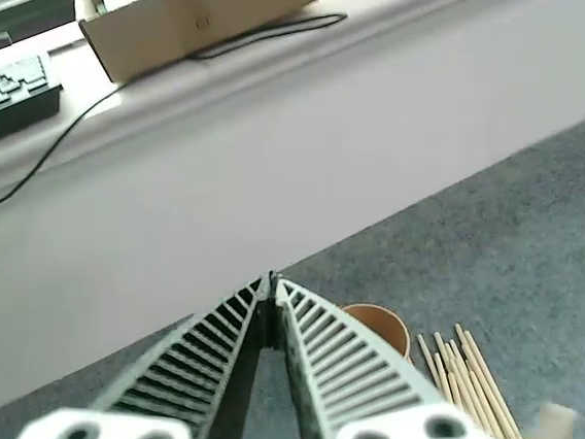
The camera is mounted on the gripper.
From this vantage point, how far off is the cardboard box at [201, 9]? 37.6 cm.
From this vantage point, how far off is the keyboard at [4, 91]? 36.3 cm.
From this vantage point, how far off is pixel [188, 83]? 39.1 cm.
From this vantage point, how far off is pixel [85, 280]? 46.8 cm.
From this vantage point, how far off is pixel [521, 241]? 51.2 cm.
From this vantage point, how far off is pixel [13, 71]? 38.8 cm.
